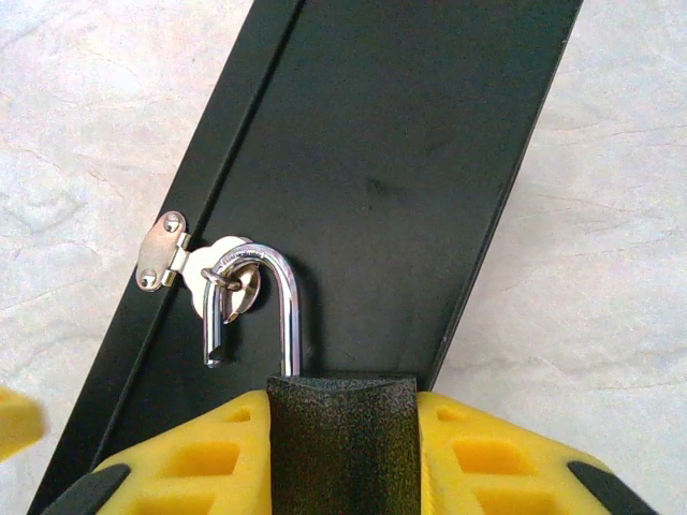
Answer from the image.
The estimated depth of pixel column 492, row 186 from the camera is 0.094 m.
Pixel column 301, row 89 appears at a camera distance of 0.116 m.
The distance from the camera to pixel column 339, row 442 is 0.078 m.
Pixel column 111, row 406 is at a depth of 0.112 m.
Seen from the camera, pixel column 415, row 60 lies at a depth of 0.107 m.
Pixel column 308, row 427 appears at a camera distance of 0.079 m.
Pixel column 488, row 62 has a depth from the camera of 0.101 m.
